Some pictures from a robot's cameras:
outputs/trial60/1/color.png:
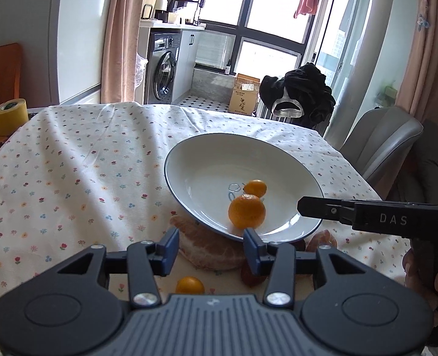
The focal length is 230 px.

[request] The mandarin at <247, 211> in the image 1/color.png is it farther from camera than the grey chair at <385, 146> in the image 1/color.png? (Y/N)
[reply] N
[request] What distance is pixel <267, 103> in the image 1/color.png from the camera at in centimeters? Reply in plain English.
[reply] Its depth is about 122.2cm.
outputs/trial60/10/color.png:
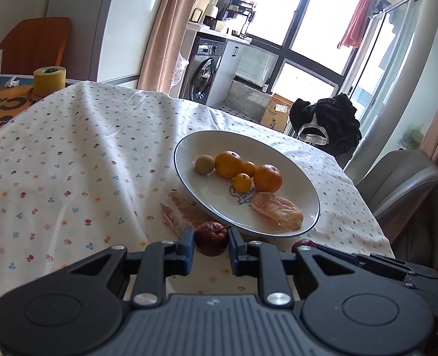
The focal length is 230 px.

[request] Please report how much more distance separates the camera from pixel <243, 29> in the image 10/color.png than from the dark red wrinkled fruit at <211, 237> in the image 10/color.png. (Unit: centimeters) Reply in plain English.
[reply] 217.3cm farther.
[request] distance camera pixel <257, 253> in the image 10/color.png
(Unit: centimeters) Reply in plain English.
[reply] 9.8cm.
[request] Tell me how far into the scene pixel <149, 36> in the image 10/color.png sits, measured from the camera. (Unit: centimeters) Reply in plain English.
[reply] About 99.2cm from the camera.
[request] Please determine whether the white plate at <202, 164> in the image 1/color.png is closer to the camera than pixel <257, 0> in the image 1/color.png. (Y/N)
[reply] Y
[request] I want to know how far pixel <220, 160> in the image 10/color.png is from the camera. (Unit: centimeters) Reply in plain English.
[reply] Estimated at 30.9cm.
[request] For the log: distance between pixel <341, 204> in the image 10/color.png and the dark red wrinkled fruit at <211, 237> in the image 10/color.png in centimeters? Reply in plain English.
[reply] They're about 35.1cm apart.
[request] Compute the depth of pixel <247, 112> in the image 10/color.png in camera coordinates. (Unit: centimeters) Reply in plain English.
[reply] Estimated at 287.2cm.
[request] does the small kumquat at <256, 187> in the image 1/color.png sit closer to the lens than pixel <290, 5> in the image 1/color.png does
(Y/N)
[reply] Y
